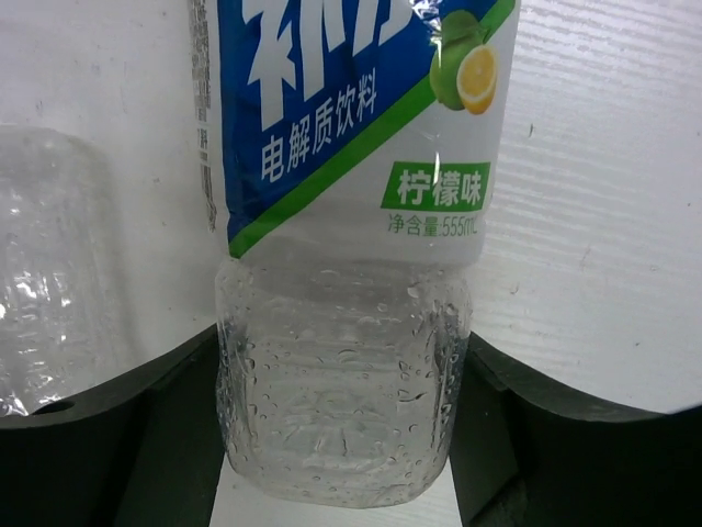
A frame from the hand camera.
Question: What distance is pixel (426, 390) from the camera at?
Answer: approximately 10.7 centimetres

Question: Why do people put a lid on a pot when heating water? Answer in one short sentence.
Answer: A lid traps heat and steam, so the water boils faster.

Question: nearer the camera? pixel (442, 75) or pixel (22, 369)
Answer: pixel (442, 75)

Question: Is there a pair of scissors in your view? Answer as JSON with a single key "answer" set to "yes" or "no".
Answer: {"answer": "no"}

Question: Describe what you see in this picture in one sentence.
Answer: A clear plastic drink bottle with a blue, white and green label sits between two dark gripper jaws over a white surface, with another clear plastic item partly visible at the left.

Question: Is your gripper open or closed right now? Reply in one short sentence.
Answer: The gripper is partly open, with its two jaws apart on either side of a clear plastic bottle.

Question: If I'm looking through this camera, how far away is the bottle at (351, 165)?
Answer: approximately 8.6 centimetres

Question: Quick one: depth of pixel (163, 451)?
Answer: approximately 8.6 centimetres

